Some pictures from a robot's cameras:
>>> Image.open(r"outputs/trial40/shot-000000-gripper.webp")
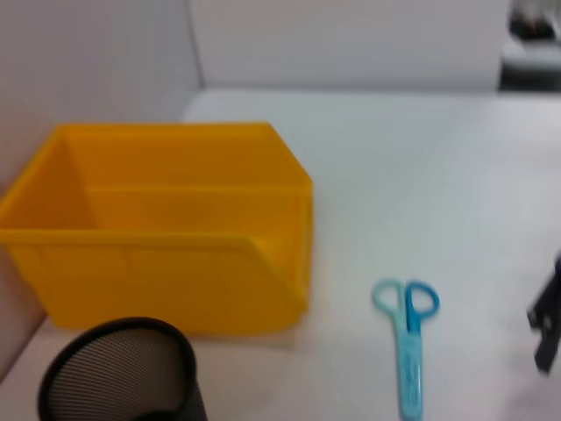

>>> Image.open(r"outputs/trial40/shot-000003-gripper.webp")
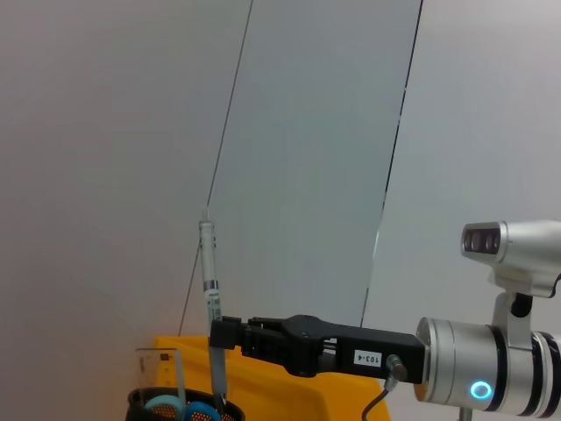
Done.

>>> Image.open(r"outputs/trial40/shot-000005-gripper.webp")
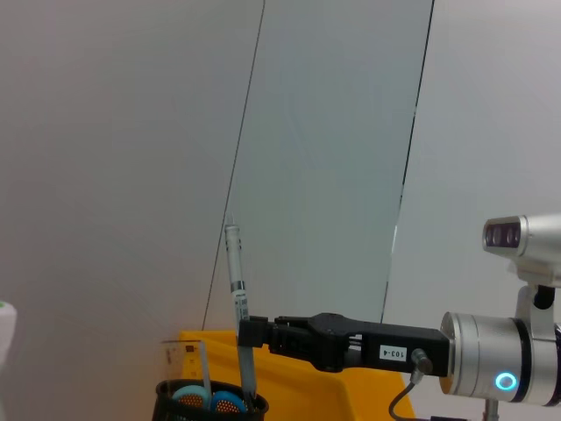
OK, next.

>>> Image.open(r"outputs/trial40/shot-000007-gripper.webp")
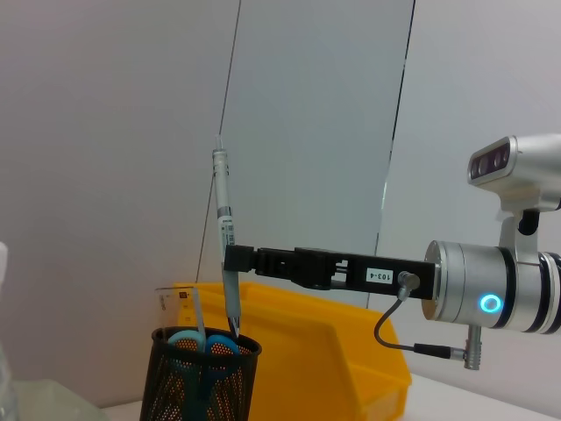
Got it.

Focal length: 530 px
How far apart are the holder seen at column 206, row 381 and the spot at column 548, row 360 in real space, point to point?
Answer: 58.8 cm
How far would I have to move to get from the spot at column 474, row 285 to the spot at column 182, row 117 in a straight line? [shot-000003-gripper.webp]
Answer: 51.8 cm
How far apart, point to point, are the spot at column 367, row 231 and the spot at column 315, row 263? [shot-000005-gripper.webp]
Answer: 13.9 cm
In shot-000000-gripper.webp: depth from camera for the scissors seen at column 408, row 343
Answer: 40.6 cm
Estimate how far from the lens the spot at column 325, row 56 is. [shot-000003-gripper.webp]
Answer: 73.7 cm
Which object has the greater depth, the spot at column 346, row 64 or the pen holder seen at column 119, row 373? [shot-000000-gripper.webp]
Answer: the spot at column 346, row 64
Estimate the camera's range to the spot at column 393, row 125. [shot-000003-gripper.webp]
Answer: 92.4 cm
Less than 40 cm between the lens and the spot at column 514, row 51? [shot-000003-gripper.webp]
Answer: no
